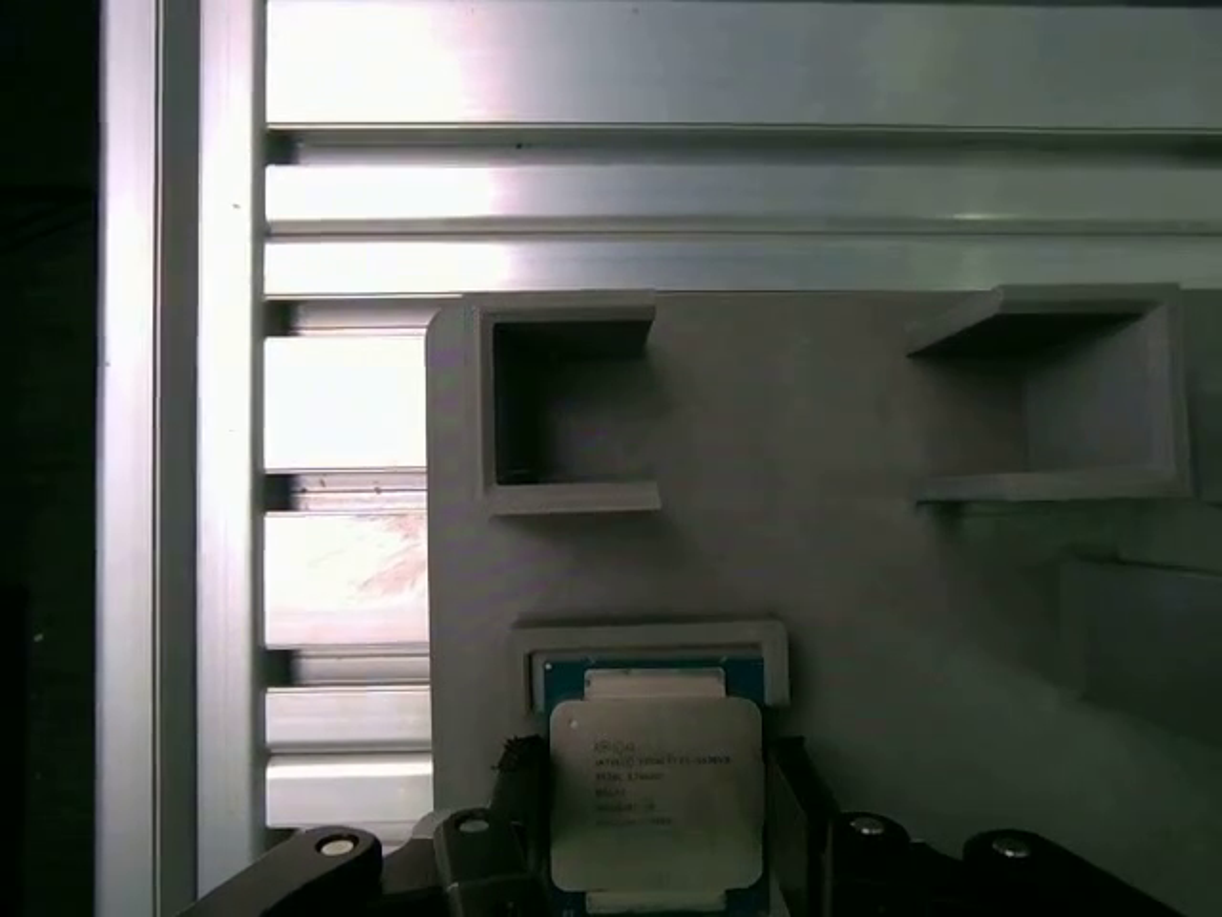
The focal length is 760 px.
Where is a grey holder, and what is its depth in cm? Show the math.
Pixel: (1079, 363)
Endpoints: (1046, 288), (1051, 500)
Span in the image = √((1051 - 1046)² + (500 - 288)²) = 212 px
Physical span ≈ 3.8 cm
Distance = focal length · physical span / span in the image = 760 · 3.8 / 212 = 13.6 cm
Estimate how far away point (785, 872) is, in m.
0.129
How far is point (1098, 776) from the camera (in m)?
0.169
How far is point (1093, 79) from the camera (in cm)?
18.0
